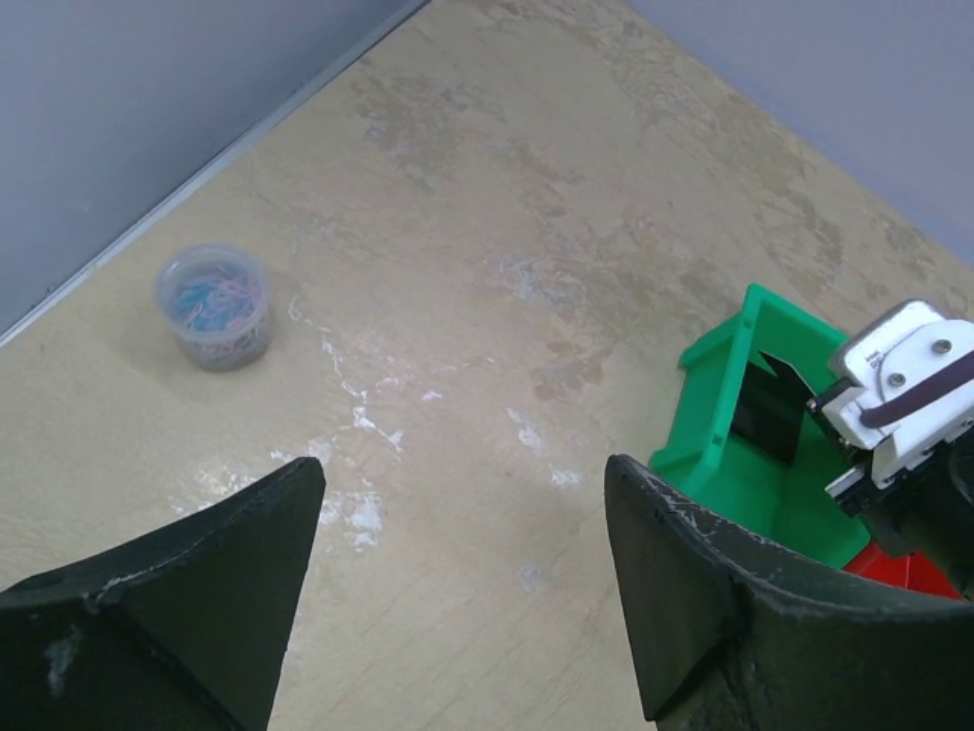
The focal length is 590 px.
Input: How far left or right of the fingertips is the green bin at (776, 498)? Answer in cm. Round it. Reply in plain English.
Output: The left/right gap between the gripper fingers and the green bin at (776, 498) measures 22 cm right.
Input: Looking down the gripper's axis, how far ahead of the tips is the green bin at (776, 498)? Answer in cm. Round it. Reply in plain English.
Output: The green bin at (776, 498) lies ahead of the gripper tips, along the gripper axis, by 15 cm.
